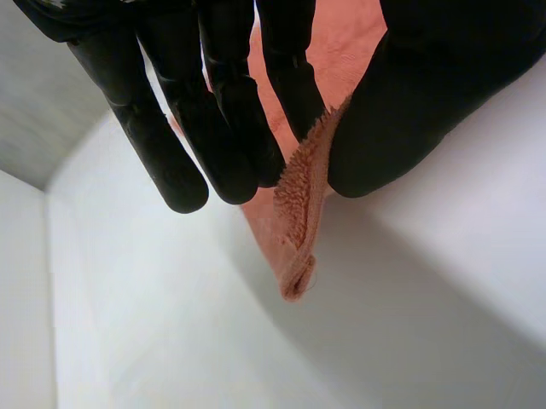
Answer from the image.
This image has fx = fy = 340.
**Question:** Need to know how much deeper pixel (90,296) is than pixel (196,371).
A) 0.059 m B) 0.028 m C) 0.257 m D) 0.123 m
**Answer:** D

**Question:** Tell me the distance from the viewpoint to pixel (114,167).
A) 3.538 m B) 1.828 m C) 0.945 m D) 0.488 m
**Answer:** D

**Question:** Find the real distance, not the image one, between pixel (114,167) and pixel (90,296).
A) 0.207 m B) 1.283 m C) 0.698 m D) 0.380 m
**Answer:** A

**Question:** Distance of pixel (518,156) from the lens?
A) 0.179 m B) 0.072 m C) 0.113 m
**Answer:** A

